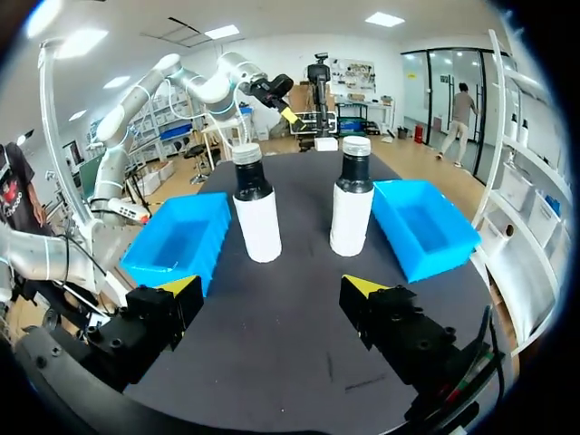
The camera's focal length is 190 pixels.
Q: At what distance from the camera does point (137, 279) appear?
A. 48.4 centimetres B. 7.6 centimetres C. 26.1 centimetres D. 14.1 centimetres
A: C.
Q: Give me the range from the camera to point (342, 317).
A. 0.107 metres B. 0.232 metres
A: B.
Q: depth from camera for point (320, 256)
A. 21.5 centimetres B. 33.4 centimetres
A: B.
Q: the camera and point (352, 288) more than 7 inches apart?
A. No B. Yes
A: A.
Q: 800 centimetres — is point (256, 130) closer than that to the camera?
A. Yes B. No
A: A.
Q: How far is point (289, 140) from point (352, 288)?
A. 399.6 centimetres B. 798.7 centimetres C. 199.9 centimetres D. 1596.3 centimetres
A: A.
